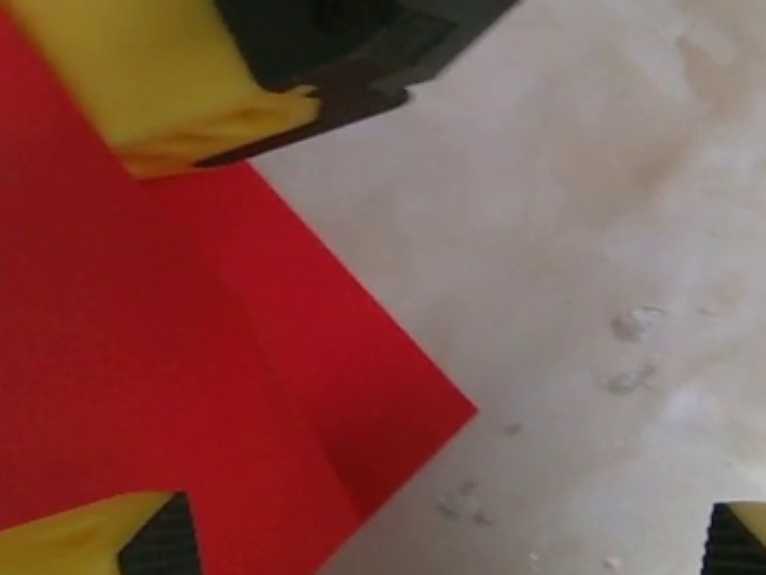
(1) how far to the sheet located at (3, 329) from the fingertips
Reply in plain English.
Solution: The gap between the jaw tips and the sheet located at (3, 329) is about 77 millimetres.
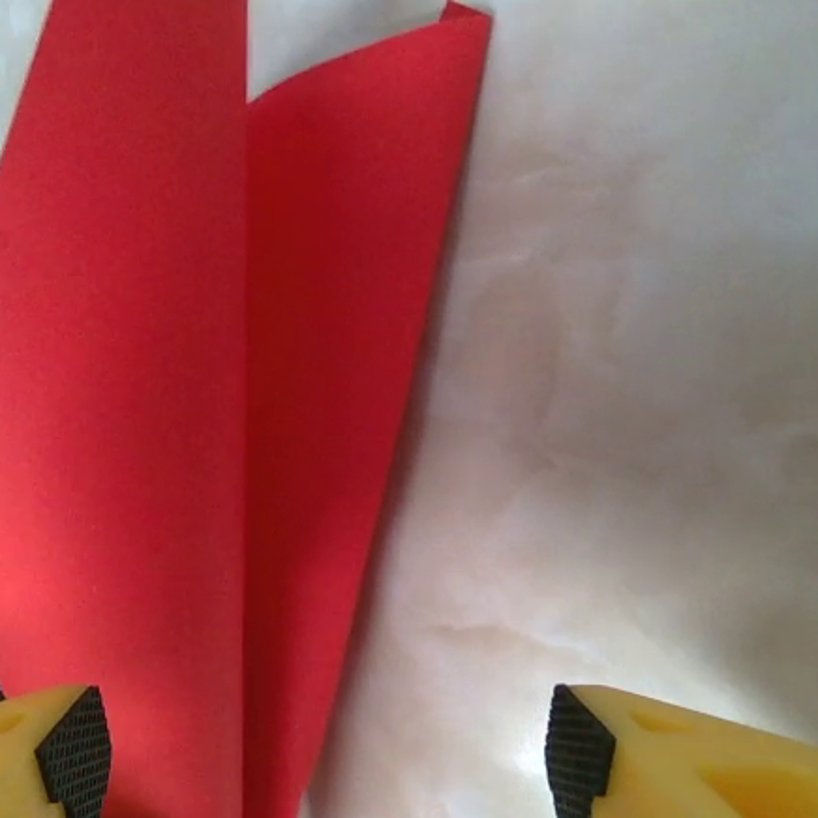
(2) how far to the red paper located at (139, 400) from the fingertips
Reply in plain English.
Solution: The gap between the jaw tips and the red paper located at (139, 400) is about 54 millimetres.
